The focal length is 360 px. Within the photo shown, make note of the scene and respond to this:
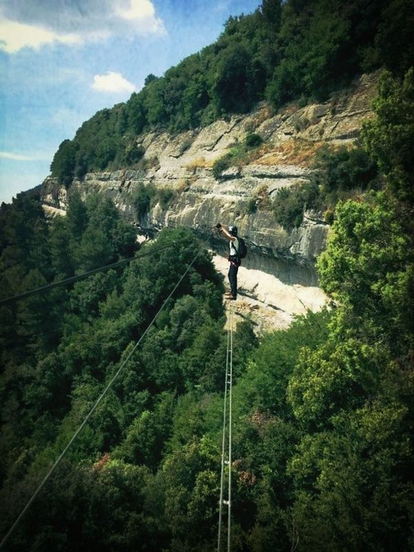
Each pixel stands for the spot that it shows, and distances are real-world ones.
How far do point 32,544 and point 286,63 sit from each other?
1340 inches

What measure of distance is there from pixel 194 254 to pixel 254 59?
20802 millimetres

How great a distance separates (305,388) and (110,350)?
1942 cm

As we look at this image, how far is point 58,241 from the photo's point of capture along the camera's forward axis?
44938mm

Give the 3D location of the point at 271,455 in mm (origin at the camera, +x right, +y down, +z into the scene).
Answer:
(2664, 7423, 14789)

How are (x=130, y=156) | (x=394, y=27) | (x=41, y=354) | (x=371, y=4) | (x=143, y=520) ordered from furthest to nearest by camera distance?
1. (x=130, y=156)
2. (x=41, y=354)
3. (x=371, y=4)
4. (x=394, y=27)
5. (x=143, y=520)

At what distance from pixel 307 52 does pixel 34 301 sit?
32365mm

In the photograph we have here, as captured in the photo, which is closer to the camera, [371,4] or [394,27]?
[394,27]

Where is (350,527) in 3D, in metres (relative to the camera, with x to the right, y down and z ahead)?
(4.34, 7.59, 10.81)

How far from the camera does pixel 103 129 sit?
6644 centimetres

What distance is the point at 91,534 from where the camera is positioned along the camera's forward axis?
1330 centimetres

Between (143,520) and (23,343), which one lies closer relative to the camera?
(143,520)

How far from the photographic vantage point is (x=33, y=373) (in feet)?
96.2

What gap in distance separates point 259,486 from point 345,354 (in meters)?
7.19

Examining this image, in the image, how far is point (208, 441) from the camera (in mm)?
16016

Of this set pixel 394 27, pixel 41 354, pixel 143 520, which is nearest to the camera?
pixel 143 520

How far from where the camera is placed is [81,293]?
1537 inches

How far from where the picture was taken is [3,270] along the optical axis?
45156mm

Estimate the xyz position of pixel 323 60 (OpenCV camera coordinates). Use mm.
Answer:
(8147, -15109, 25094)

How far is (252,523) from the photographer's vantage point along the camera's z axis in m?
14.7

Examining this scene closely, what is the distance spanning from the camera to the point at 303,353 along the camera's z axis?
13.9 m

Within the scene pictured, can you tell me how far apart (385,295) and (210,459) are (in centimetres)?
996

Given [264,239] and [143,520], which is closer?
[143,520]
